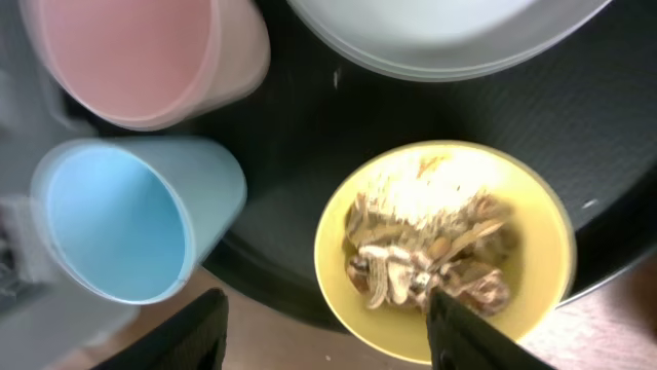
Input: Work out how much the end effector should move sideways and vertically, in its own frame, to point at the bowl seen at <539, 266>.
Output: Right 10.7 cm, down 3.5 cm.
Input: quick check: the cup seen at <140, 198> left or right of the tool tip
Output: Left.
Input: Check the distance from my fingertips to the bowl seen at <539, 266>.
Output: 12.9 cm.
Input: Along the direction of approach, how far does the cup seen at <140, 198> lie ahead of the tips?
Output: 9.4 cm.
